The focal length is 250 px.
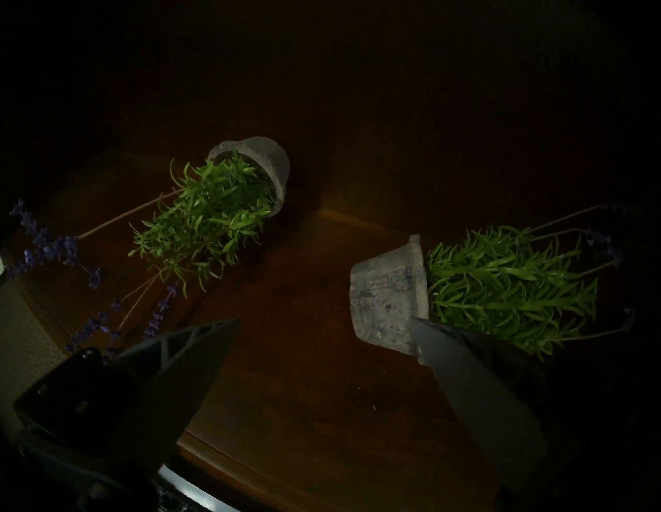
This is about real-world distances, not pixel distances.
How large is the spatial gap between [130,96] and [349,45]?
1.149 ft

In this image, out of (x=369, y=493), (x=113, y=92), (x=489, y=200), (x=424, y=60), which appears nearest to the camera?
(x=369, y=493)

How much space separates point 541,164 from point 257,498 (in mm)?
366

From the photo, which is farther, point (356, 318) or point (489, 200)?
point (489, 200)

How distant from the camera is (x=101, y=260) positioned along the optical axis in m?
0.262

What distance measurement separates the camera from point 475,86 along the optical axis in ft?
0.597

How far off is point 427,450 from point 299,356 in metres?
0.125

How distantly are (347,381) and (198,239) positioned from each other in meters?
0.180

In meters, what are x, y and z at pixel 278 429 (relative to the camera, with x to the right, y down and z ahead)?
(-0.036, 0.132, 0.176)

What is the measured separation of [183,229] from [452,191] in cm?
26.7

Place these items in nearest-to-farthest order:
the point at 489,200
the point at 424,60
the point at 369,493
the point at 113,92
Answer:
the point at 369,493, the point at 424,60, the point at 489,200, the point at 113,92

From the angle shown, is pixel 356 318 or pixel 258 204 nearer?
pixel 356 318

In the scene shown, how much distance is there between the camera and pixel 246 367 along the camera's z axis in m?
0.204

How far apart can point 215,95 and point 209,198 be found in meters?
0.157

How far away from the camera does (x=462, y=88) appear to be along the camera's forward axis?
0.614 feet

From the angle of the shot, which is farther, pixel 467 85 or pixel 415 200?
pixel 415 200

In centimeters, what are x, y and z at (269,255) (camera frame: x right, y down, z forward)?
(-6.4, 0.2, 28.3)

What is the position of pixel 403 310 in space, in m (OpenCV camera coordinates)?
(0.052, 0.037, 0.164)

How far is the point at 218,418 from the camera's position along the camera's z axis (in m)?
0.177

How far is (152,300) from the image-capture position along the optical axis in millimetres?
236

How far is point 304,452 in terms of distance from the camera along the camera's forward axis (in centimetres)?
16.7

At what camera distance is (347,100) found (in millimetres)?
233

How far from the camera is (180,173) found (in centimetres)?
38.0
